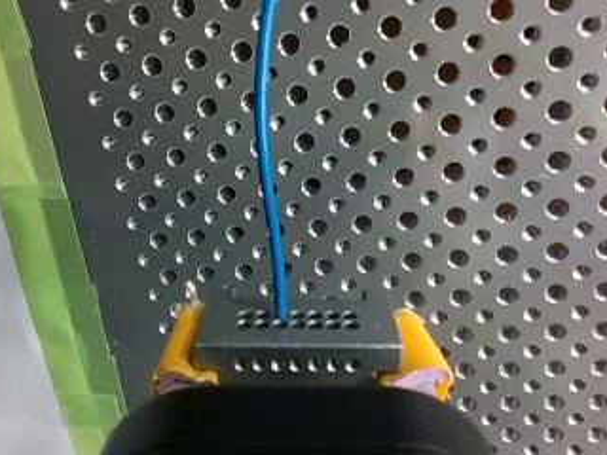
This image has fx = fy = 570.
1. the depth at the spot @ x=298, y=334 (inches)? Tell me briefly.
Around 4.3 inches.
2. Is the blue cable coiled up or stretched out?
It is stretched out, with only a gentle curve.
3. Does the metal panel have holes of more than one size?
Yes, it has both larger and smaller holes.
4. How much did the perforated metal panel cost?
Can't tell from the photo.
